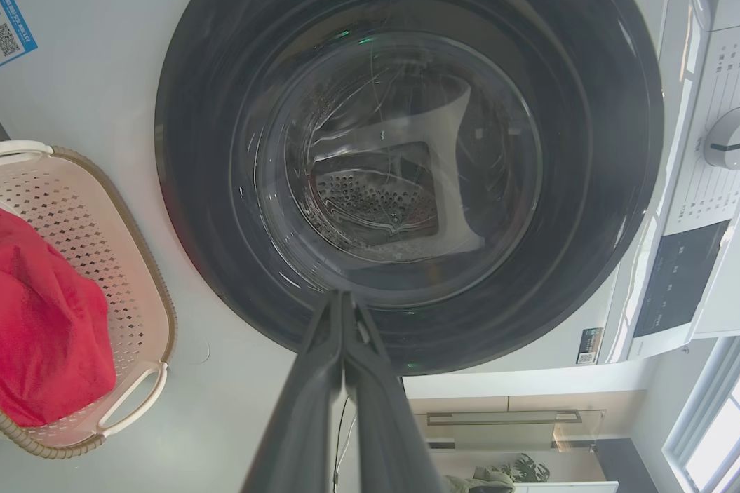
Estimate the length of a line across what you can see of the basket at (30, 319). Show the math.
Real span ~ 27.7 cm
Edge pixels: (30, 141), (30, 452)
Span in the image = 452 - 141 = 311 px
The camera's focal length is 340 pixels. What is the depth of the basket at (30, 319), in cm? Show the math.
Depth = focal length * real span / span in the image = 340 * 27.7 / 311 = 30.3 cm
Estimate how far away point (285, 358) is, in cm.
49.5
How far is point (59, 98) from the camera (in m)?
0.330
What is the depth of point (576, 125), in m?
0.274
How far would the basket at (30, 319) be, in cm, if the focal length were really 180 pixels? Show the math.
Depth = focal length * real span / span in the image = 180 * 27.7 / 311 = 16.0 cm
